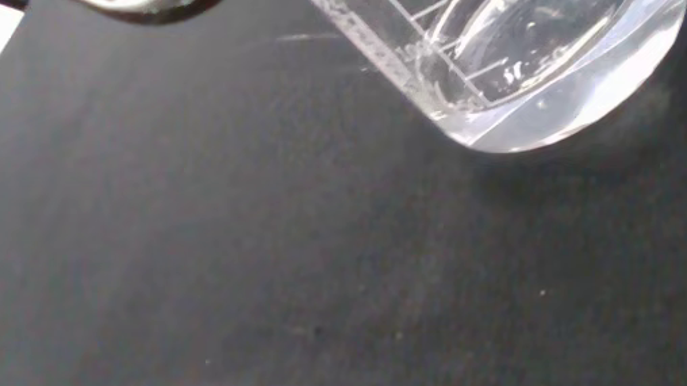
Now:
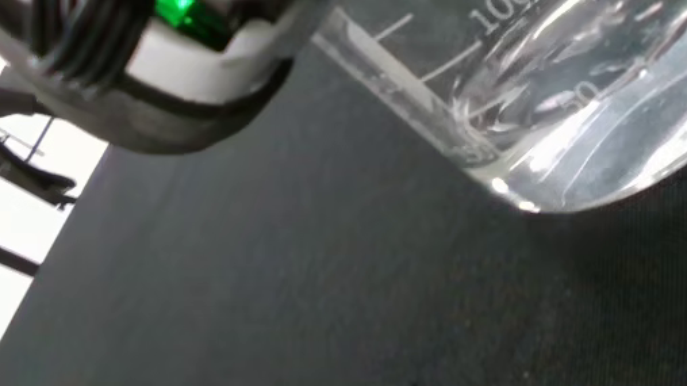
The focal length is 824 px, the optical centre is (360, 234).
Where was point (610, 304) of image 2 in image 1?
[464, 293]
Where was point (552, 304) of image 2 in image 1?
[425, 285]
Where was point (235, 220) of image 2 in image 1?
[164, 150]
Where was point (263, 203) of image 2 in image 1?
[191, 141]
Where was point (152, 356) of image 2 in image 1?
[81, 265]
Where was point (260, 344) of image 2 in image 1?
[188, 273]
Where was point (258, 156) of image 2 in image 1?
[187, 91]
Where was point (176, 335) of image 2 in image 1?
[105, 249]
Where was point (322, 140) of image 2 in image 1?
[250, 93]
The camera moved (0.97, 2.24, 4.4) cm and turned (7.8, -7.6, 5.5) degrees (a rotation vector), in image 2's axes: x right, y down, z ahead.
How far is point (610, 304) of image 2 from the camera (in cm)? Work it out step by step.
Match in image 1: (464, 293)
Lens distortion: small
Without the rotation = (464, 293) rotated by (-7.8, 7.6, -5.5) degrees = (592, 394)
Shift in y = 394 - 304 = 90 px
Pixels from centre = 394 - 234 = 160 px
Depth = (focal length * move down - pixels from centre * move ahead) / shift = (824 * 2.24 - 160 * 4.4) / 90 = (1845.76 - 704) / 90 = 1141.76 / 90 = 12.7 cm
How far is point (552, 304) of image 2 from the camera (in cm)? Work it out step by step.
Match in image 1: (425, 285)
Lens distortion: small
Without the rotation = (425, 285) rotated by (-7.8, 7.6, -5.5) degrees = (549, 389)
Shift in y = 389 - 304 = 85 px
Pixels from centre = 389 - 234 = 155 px
Depth = (focal length * move down - pixels from centre * move ahead) / shift = (824 * 2.24 - 155 * 4.4) / 85 = (1845.76 - 682) / 85 = 1163.76 / 85 = 13.7 cm
